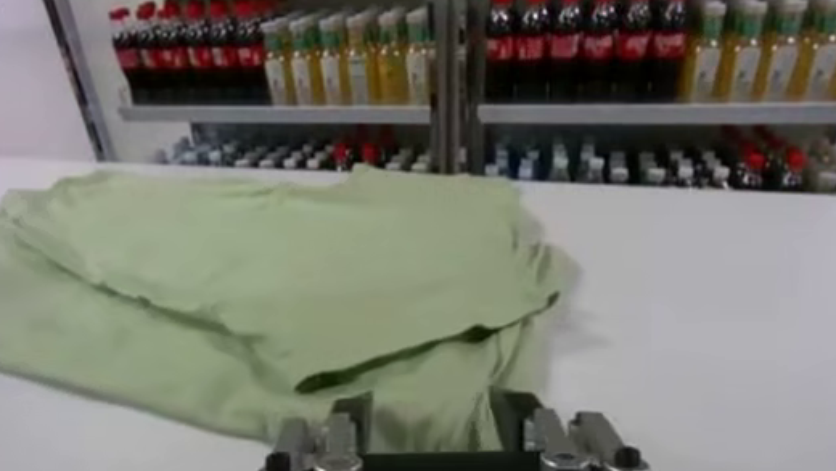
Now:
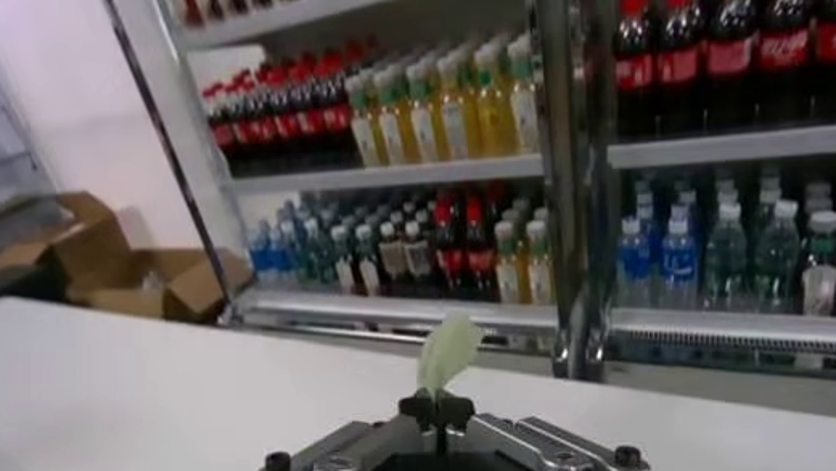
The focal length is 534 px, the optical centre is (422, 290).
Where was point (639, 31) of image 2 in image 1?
[504, 18]
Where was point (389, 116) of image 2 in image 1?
[301, 60]
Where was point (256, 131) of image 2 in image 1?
[167, 58]
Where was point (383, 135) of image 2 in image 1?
[293, 77]
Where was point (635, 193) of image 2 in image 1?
[495, 149]
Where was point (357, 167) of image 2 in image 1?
[266, 104]
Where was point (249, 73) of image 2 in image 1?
[157, 5]
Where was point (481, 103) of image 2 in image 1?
[381, 59]
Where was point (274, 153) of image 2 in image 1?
[182, 83]
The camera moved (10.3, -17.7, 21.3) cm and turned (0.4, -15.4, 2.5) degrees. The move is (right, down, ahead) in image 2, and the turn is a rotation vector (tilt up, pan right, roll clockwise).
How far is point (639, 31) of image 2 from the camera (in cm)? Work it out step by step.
In image 1: (504, 18)
Lens distortion: small
With the camera's turn undone = (504, 18) rotated by (-0.4, 15.4, -2.5) degrees = (647, -6)
Shift in y = -6 - 31 = -37 px
Pixels from centre = -6 - 290 = -296 px
Depth = (focal length * move down - pixels from centre * move ahead) / shift = (534 * (-17.7) - (-296) * 21.3) / (-37) = (-9451.8 - (-6304.8)) / (-37) = -3147 / (-37) = 85.1 cm
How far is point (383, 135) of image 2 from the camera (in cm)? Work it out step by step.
In image 1: (293, 77)
Lens distortion: small
With the camera's turn undone = (293, 77) rotated by (-0.4, 15.4, -2.5) degrees = (430, 90)
Shift in x = 430 - 383 = 47 px
Pixels from centre = 430 - 422 = 8 px
Depth = (focal length * move right - pixels from centre * move ahead) / shift = (534 * 10.3 - 8 * 21.3) / 47 = (5500.2 - 170.4) / 47 = 5329.8 / 47 = 113.4 cm
